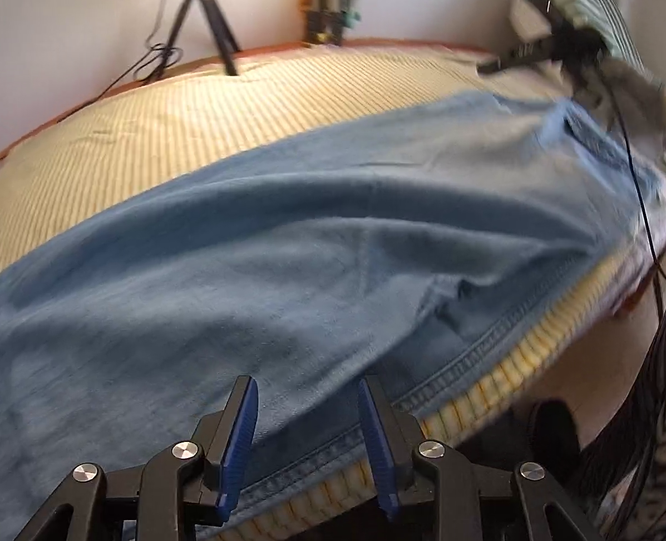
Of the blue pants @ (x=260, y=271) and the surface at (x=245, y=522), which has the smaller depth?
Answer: surface at (x=245, y=522)
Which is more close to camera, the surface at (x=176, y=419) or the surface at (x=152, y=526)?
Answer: surface at (x=152, y=526)
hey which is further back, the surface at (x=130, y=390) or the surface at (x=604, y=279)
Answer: surface at (x=604, y=279)
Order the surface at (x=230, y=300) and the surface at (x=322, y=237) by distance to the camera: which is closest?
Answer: surface at (x=230, y=300)
